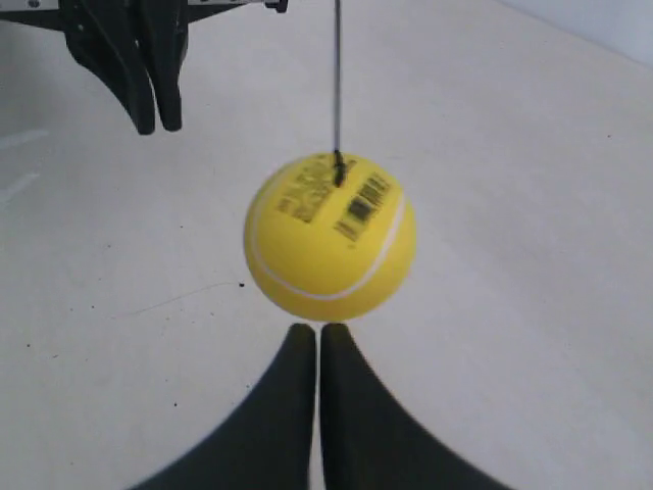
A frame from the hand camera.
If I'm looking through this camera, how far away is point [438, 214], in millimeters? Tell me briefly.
The estimated depth of point [438, 214] from the camera is 344 mm.

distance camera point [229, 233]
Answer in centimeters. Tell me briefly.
Relative to the camera, point [229, 233] sits at a depth of 34.0 cm.

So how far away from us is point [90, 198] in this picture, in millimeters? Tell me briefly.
The distance from the camera to point [90, 198] is 374 mm.

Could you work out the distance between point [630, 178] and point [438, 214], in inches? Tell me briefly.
The estimated distance from point [438, 214] to point [630, 178] is 5.4 in.

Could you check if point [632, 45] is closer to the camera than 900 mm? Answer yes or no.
yes

